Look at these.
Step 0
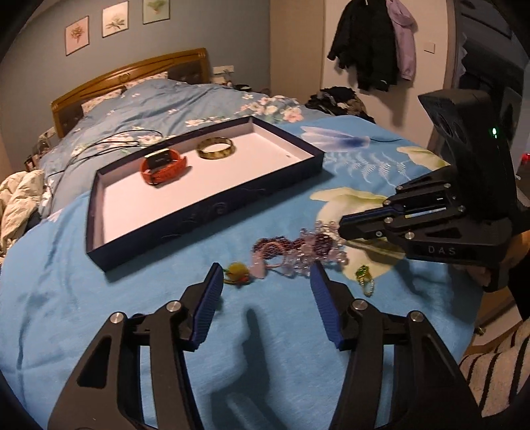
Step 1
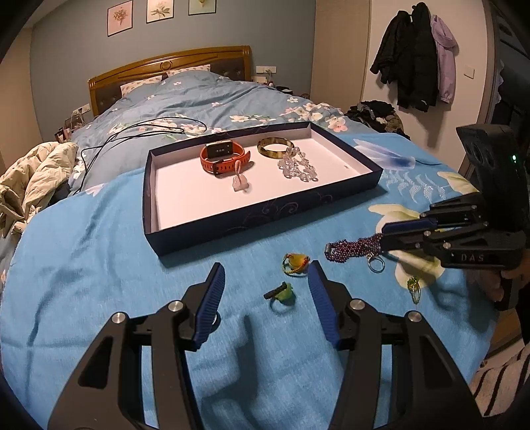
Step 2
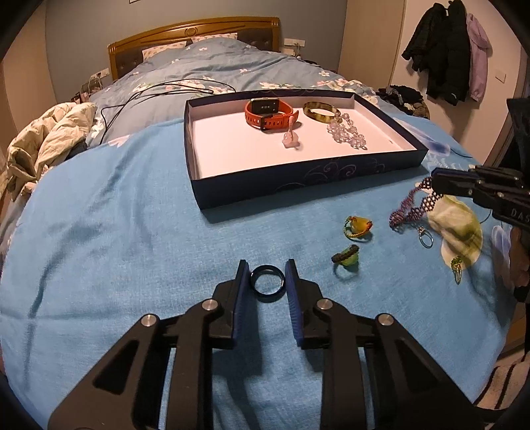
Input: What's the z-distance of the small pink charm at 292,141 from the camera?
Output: 22.3 cm
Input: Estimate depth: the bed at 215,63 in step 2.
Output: 87.1 cm
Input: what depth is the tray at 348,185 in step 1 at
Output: 23.0 cm
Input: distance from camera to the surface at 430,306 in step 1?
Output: 13.2 cm
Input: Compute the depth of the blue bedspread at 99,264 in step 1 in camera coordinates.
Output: 15.3 cm
